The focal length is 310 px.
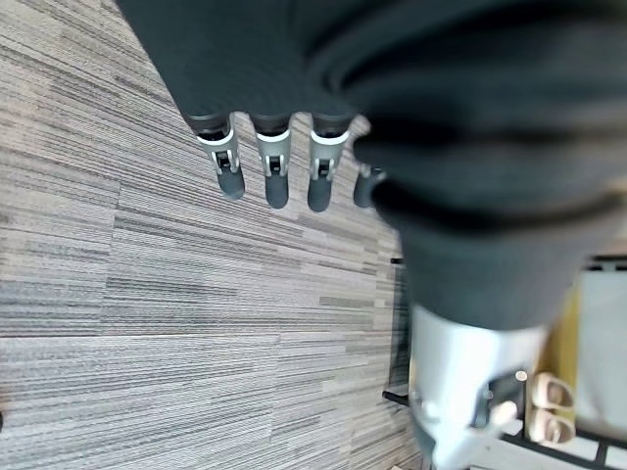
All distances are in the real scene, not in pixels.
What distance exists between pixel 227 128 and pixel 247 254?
648 mm

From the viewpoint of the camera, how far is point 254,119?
4.59 inches

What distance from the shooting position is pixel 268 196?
0.169 metres

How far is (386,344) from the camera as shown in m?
1.154

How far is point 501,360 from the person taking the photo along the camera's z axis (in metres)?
0.099

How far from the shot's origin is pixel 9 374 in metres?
0.451

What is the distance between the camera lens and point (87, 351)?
0.522 m

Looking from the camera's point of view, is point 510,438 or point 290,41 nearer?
point 290,41

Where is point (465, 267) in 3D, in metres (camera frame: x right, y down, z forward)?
(0.034, 0.003, 0.071)

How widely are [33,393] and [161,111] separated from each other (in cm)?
53.2

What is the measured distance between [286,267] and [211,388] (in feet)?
1.101

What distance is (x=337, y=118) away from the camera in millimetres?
91

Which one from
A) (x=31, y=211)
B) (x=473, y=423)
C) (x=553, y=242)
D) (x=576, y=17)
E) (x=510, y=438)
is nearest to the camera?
(x=576, y=17)

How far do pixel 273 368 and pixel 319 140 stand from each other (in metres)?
0.771

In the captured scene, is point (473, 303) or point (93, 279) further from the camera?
point (93, 279)

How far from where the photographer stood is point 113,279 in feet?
1.798

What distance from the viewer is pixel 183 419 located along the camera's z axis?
63.9cm

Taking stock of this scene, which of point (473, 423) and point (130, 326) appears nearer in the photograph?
point (473, 423)

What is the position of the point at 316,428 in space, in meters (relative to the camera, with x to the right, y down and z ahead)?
(-0.011, 0.510, 0.896)

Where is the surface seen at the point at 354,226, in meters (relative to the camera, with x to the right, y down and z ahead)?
(0.113, -0.091, 1.030)

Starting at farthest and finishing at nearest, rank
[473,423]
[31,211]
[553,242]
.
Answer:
[31,211] → [473,423] → [553,242]

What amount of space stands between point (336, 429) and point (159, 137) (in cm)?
92.4

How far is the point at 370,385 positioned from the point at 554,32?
1158 millimetres
